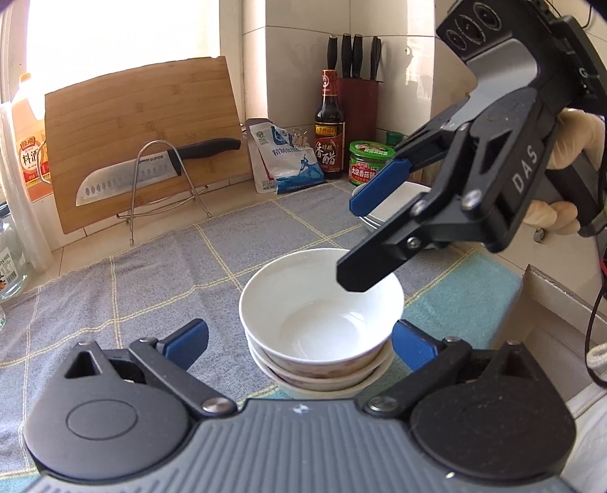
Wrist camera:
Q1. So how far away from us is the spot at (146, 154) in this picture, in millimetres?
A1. Maybe 381 mm.

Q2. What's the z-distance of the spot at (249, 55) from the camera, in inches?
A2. It's about 20.7 in away.

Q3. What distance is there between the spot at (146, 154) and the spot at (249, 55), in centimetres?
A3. About 35.1 cm apart.

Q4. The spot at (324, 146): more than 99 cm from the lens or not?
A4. No

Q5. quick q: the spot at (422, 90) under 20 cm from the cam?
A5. No

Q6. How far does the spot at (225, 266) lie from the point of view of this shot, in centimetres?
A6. It's 34.8 cm away.

